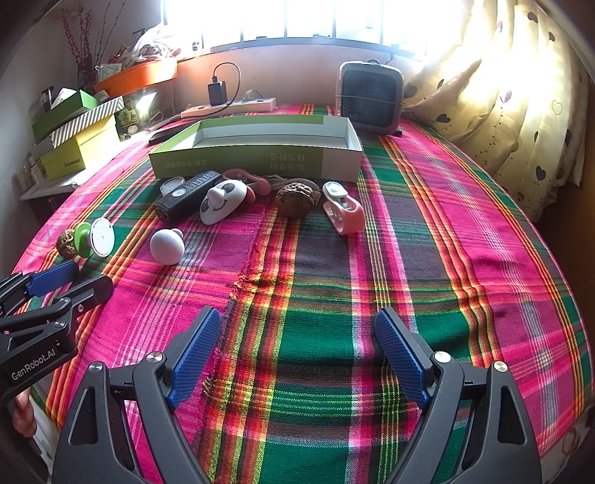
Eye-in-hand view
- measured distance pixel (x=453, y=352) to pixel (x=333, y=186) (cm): 14.7
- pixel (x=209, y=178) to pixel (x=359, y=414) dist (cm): 20.6
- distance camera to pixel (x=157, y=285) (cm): 13.5
